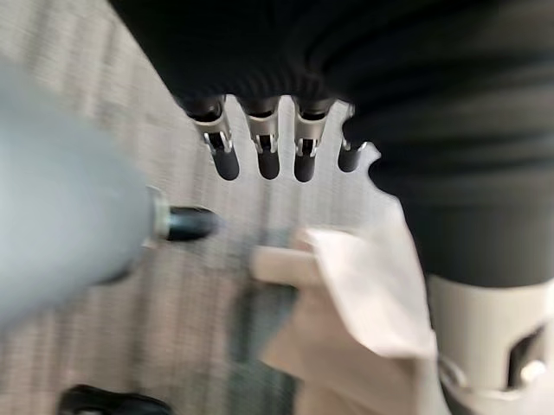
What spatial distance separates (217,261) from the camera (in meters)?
0.57

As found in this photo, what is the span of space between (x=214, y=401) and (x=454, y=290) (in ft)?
2.15

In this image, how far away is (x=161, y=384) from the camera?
516 millimetres

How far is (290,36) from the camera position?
2.32 inches

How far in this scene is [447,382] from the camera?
76mm

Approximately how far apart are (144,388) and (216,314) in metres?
0.18

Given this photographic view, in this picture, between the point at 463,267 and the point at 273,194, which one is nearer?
the point at 463,267

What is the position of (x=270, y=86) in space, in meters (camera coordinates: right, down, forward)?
(-0.004, -0.040, 0.081)

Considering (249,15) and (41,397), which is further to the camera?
(41,397)

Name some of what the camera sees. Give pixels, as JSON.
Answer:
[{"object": "cover", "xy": [364, 294]}]

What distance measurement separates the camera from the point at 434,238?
6.5 centimetres

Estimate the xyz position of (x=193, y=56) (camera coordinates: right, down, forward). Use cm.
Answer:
(-2.4, -4.3, 7.1)

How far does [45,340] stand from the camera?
453mm

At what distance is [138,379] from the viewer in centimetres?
50.3

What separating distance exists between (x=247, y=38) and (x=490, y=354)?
0.10m

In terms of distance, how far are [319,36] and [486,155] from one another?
0.135 feet

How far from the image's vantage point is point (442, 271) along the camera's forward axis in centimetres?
6.7
